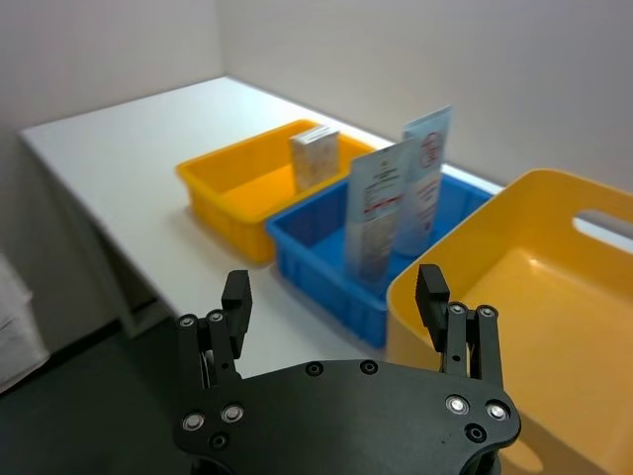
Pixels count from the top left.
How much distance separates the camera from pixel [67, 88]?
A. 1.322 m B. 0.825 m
B. 0.825 m
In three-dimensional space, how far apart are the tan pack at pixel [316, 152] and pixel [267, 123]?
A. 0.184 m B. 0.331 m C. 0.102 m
B. 0.331 m
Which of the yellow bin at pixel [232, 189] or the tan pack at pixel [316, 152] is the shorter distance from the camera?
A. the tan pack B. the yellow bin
A. the tan pack
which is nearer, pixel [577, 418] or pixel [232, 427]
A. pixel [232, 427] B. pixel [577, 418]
A. pixel [232, 427]
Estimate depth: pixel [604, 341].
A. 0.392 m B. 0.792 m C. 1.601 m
A. 0.392 m
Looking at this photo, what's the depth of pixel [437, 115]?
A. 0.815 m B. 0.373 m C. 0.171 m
B. 0.373 m
